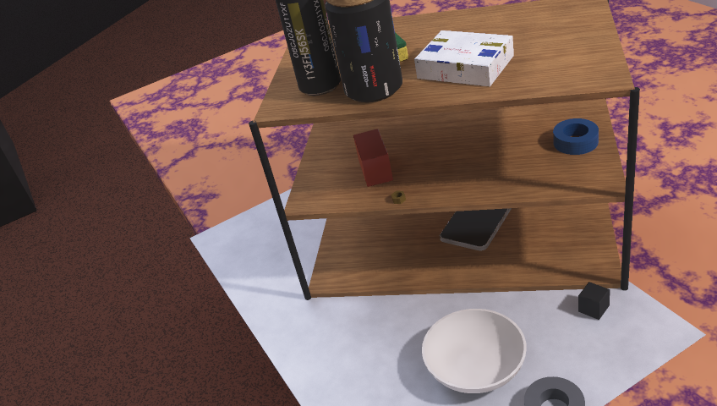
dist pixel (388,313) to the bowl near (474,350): 0.136 m
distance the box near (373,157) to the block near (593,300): 0.326 m
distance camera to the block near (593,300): 0.893 m
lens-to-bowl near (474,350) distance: 0.901 m
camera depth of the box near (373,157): 0.934 m
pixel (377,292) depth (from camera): 1.008 m
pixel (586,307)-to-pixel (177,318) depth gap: 1.074 m
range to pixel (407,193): 0.932 m
